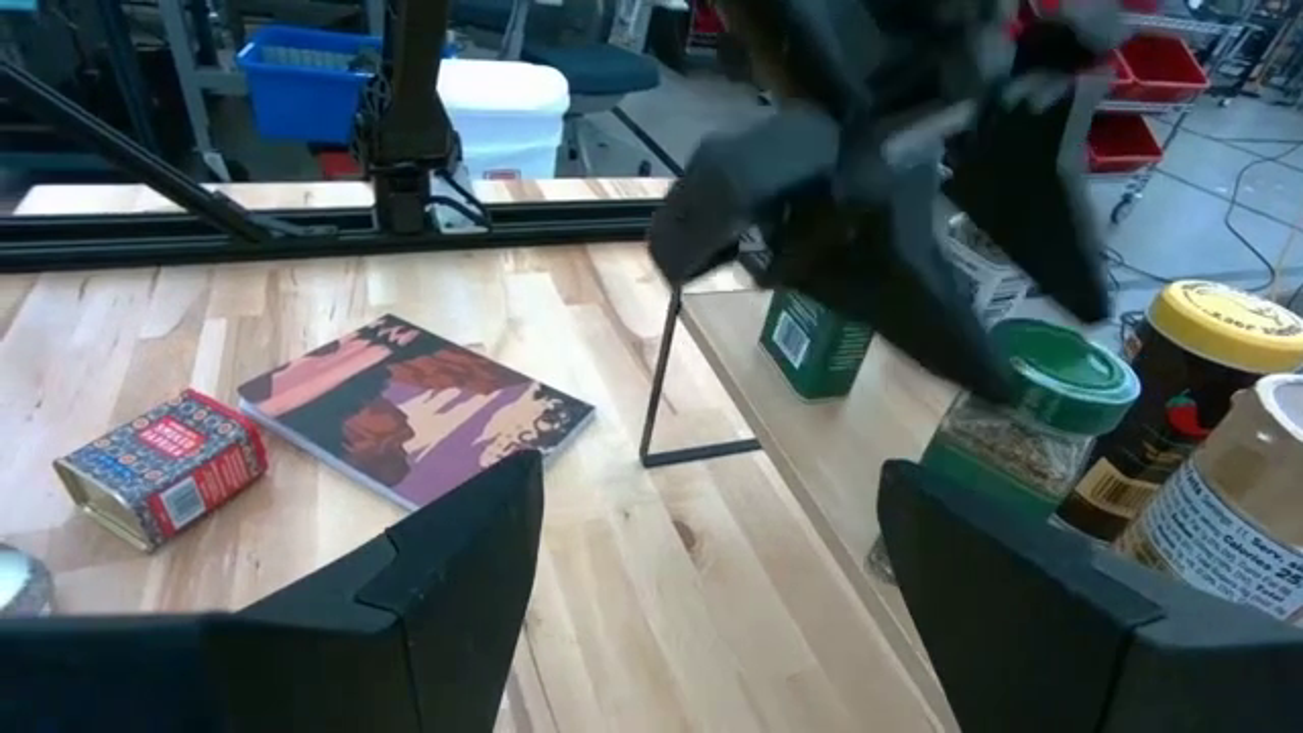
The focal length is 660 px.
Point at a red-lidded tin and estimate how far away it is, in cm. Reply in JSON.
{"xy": [174, 461], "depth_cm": 38.1}
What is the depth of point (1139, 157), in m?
3.04
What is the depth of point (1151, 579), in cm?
6.7
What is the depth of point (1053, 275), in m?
0.23
